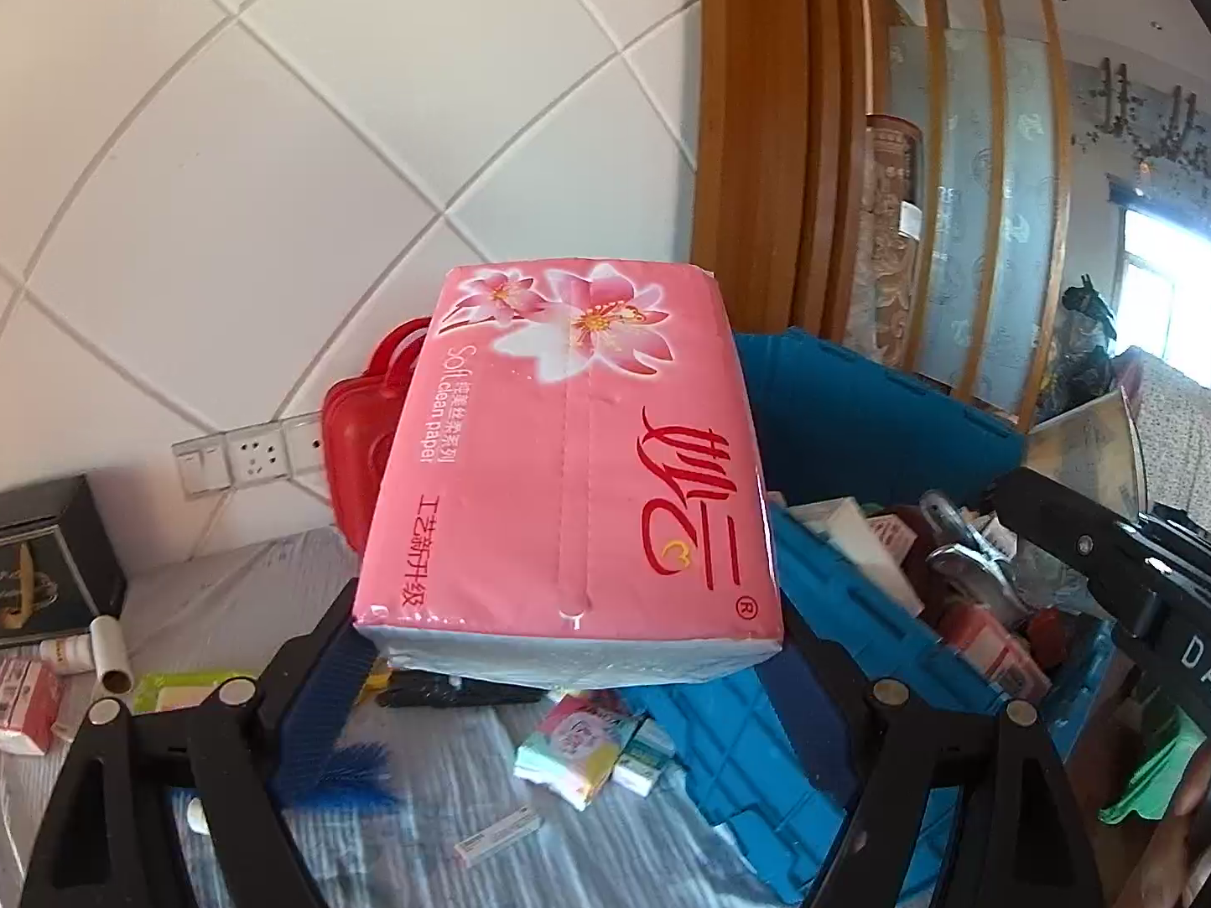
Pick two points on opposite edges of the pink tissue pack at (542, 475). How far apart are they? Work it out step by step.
Physical size: about 8.5 cm
Opposite edges: (382, 480), (762, 469)
Size in pixels = sqrt((762 - 382)^2 + (480 - 469)^2) = 380 px
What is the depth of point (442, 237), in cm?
66.5
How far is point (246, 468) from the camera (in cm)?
62.1
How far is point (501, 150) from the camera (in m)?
0.65
